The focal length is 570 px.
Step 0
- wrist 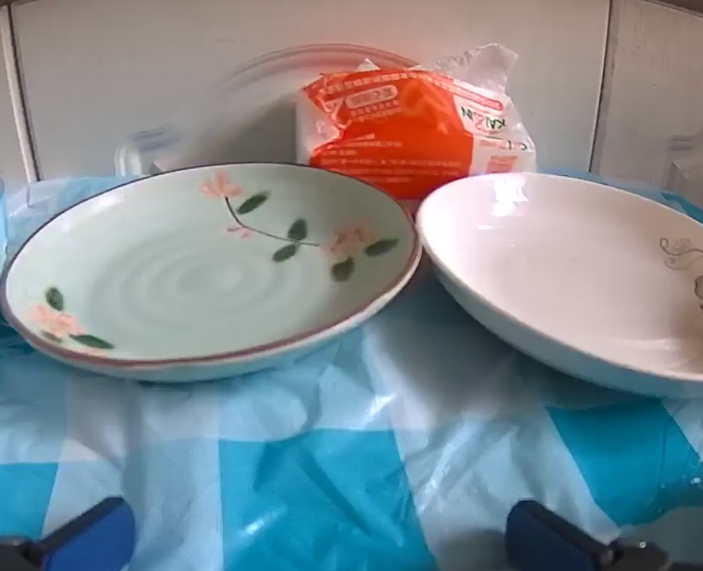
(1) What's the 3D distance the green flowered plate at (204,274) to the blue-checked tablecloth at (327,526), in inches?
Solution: Roughly 5.5 inches.
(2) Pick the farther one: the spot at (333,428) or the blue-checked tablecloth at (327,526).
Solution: The spot at (333,428).
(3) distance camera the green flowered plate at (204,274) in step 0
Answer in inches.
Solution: Roughly 9.6 inches.
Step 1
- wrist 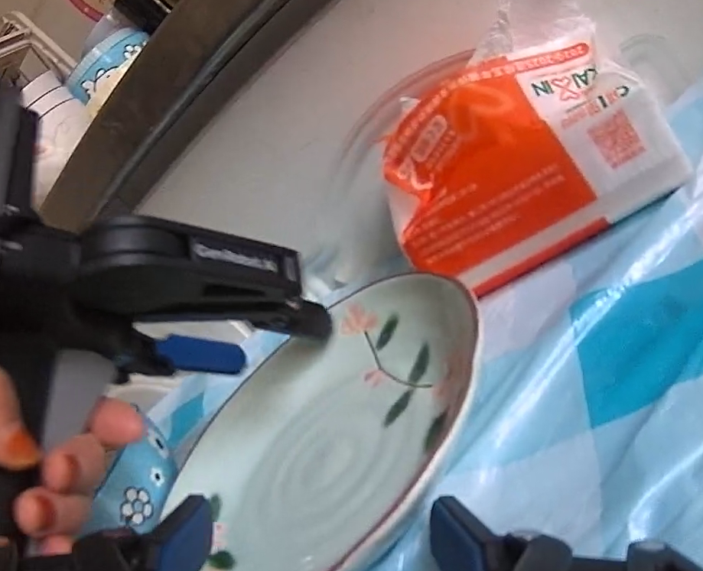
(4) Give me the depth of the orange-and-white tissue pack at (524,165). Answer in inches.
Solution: Roughly 7.8 inches.
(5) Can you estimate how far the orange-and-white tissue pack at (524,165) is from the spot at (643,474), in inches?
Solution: Roughly 4.7 inches.
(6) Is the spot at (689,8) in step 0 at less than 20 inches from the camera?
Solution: Yes.
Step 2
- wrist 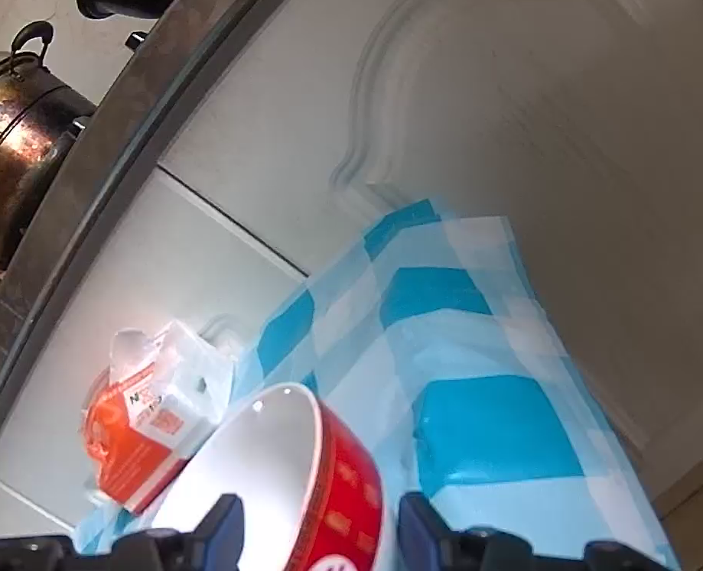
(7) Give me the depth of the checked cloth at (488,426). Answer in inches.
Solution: Roughly 6.8 inches.
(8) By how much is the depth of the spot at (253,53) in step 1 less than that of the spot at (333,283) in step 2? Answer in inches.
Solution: 3.7 inches.
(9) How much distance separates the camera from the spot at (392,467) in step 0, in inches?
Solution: Roughly 6.1 inches.
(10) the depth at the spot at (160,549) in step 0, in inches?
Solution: Roughly 5.0 inches.
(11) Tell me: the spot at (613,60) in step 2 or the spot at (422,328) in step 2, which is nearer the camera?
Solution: The spot at (422,328) in step 2.
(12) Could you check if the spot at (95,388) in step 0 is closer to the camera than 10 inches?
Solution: Yes.
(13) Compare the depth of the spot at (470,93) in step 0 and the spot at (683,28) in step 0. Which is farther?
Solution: The spot at (683,28) in step 0.
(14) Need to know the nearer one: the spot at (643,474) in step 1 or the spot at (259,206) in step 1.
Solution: The spot at (643,474) in step 1.
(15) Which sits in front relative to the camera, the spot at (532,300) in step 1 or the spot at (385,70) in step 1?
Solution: The spot at (532,300) in step 1.
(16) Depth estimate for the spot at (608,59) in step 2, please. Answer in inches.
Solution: Roughly 14.0 inches.
